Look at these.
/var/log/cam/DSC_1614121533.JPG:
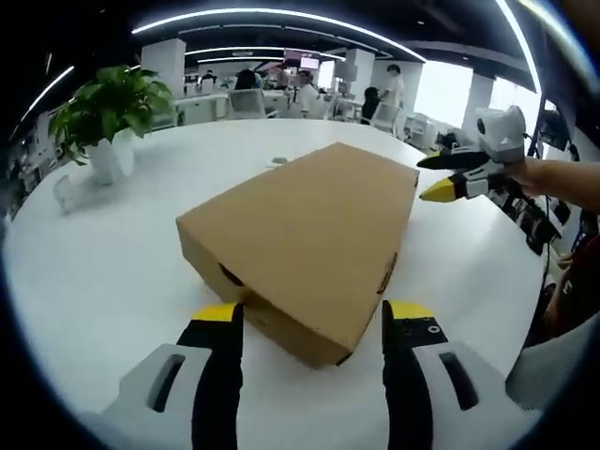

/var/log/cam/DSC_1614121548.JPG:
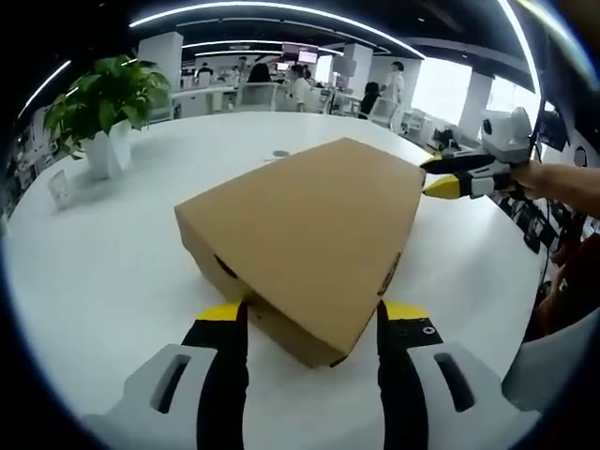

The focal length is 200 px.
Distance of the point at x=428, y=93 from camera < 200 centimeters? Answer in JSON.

{"estimate": false}

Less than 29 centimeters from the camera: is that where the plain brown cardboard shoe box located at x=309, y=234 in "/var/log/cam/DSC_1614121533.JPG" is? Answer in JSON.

{"estimate": true}

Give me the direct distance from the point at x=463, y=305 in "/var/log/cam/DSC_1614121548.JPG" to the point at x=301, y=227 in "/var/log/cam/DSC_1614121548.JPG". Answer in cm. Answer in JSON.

{"estimate_cm": 24.7}

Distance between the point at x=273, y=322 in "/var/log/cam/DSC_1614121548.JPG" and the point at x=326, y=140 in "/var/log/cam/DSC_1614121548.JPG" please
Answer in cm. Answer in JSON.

{"estimate_cm": 57.9}

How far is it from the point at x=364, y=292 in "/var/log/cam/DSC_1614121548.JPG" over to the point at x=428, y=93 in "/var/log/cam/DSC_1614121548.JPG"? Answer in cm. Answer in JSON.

{"estimate_cm": 595.0}

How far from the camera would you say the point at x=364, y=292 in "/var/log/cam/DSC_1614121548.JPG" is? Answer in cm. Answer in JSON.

{"estimate_cm": 9.7}

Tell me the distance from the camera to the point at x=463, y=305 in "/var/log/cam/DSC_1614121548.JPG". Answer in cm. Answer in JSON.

{"estimate_cm": 18.7}

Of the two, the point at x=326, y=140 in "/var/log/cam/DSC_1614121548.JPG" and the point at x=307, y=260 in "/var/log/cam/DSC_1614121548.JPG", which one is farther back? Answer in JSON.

{"estimate": "point at x=326, y=140 in \"/var/log/cam/DSC_1614121548.JPG\""}

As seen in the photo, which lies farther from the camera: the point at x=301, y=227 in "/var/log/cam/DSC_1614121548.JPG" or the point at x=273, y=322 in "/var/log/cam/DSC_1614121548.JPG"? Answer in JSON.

{"estimate": "point at x=301, y=227 in \"/var/log/cam/DSC_1614121548.JPG\""}

